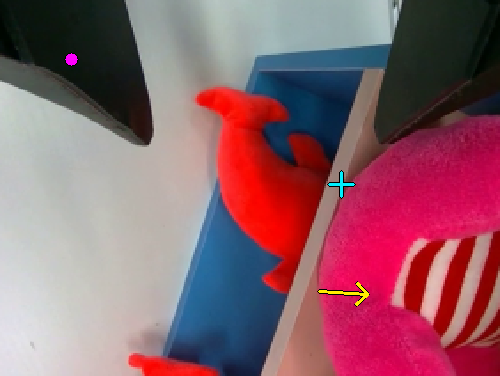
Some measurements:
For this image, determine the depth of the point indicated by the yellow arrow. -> It's roughly 13.7 centimeters from the lens.
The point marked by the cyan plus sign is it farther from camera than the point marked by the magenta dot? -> yes
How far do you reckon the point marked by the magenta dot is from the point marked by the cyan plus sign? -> Roughly 12.1 centimeters.
